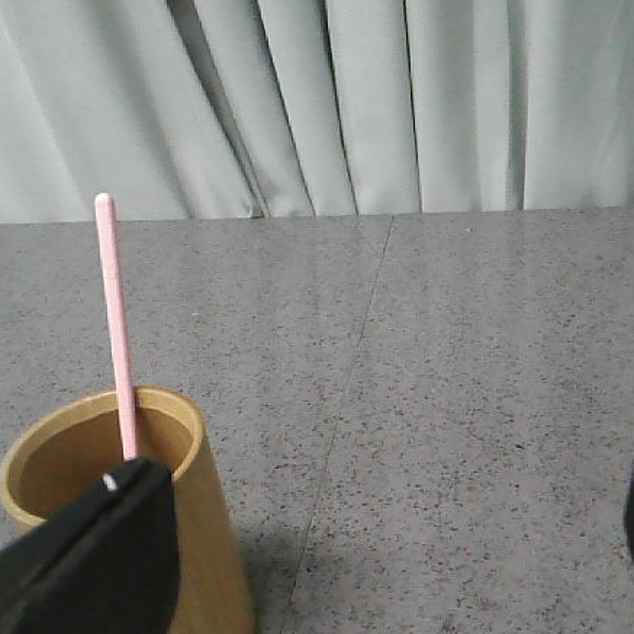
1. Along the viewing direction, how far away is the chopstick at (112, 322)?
The depth is 31.7 cm.
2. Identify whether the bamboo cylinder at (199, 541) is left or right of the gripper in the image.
Left, as far as I can tell.
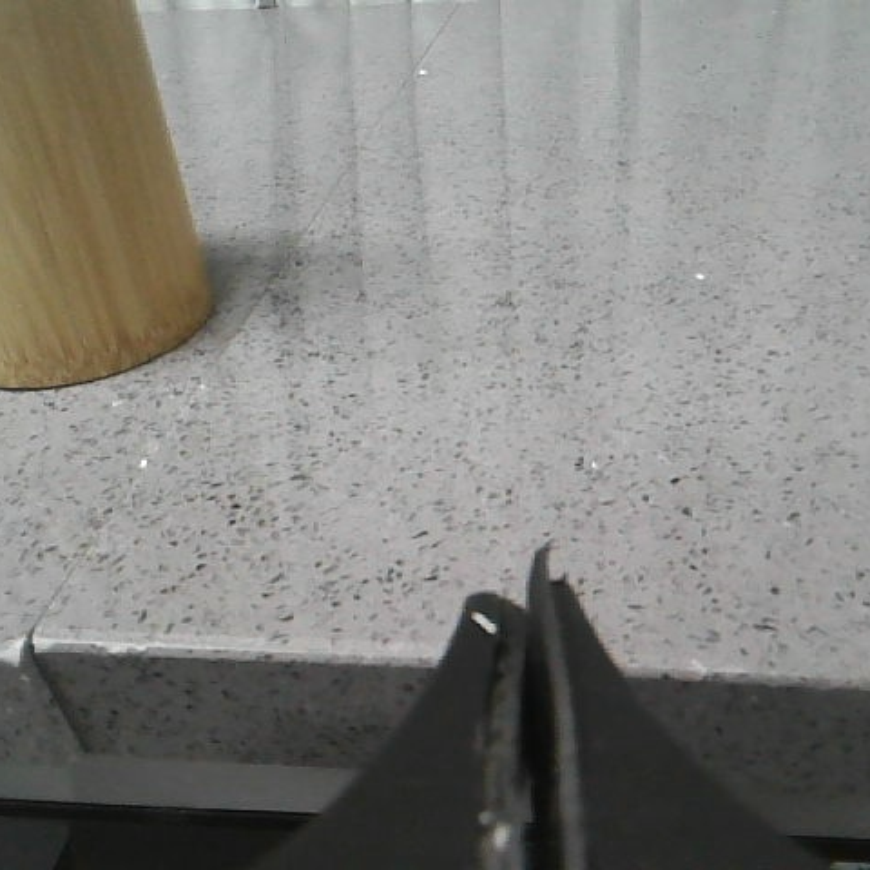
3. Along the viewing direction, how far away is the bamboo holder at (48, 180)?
The depth is 23.3 cm.
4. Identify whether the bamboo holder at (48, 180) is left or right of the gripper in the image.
Left, as far as I can tell.
